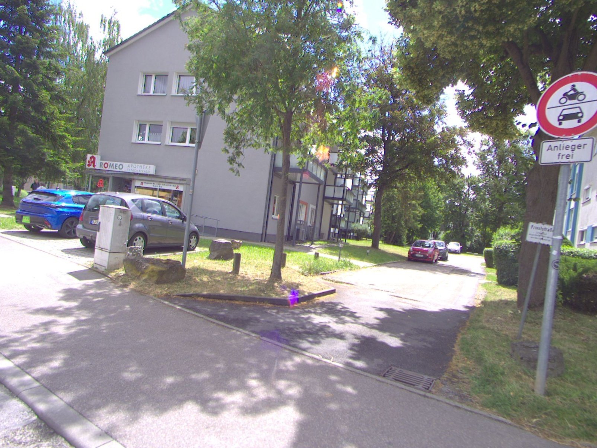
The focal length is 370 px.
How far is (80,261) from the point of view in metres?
8.05

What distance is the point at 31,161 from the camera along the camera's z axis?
69.1 feet

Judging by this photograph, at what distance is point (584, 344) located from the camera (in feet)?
20.0

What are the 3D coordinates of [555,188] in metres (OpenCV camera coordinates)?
(5.31, -0.70, 7.72)

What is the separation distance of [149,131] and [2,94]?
7826 mm

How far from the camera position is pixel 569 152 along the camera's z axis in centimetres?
354

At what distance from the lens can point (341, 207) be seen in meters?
38.8

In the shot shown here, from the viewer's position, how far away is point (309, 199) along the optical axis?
27.3 metres

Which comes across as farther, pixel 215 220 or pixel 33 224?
pixel 215 220

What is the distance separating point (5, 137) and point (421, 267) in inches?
940

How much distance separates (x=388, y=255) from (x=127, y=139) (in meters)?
17.9

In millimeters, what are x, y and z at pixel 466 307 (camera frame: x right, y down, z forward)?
(4149, 1973, 9088)

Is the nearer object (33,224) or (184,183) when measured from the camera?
(33,224)

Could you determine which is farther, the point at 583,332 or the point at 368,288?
the point at 368,288

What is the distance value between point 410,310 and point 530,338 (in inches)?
87.0

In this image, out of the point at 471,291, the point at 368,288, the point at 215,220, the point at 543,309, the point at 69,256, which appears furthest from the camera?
the point at 215,220

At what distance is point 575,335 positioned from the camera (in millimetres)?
6690

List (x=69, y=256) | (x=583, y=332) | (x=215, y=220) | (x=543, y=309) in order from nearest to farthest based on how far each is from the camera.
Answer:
1. (x=583, y=332)
2. (x=543, y=309)
3. (x=69, y=256)
4. (x=215, y=220)

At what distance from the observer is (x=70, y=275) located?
21.4 ft

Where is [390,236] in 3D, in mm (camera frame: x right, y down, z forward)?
(12425, 1685, 49986)

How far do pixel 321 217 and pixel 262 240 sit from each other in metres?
12.6

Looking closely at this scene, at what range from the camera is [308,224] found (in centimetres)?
2789

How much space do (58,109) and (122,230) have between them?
21.7 meters
